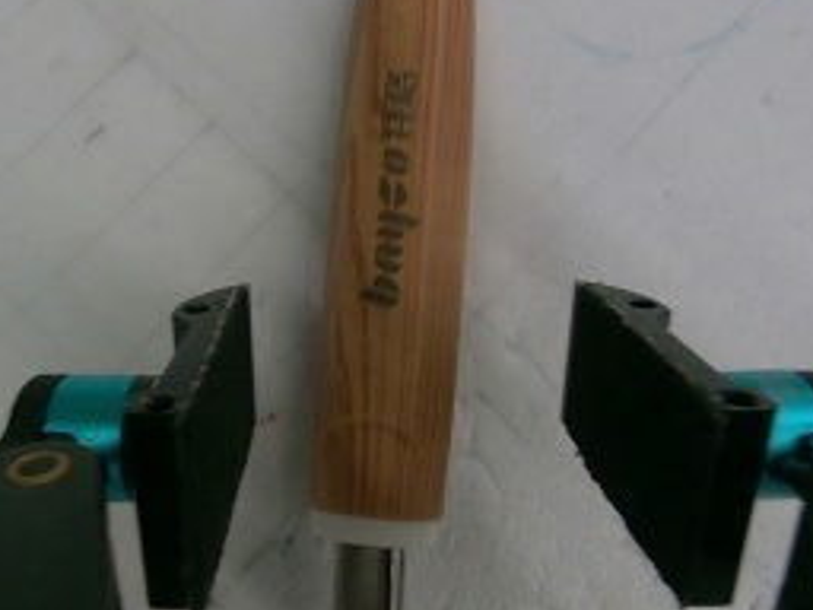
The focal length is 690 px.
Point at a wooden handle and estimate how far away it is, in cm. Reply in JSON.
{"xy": [401, 166], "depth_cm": 10.8}
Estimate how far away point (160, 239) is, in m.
0.121
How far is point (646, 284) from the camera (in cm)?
12.9
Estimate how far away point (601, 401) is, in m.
0.089
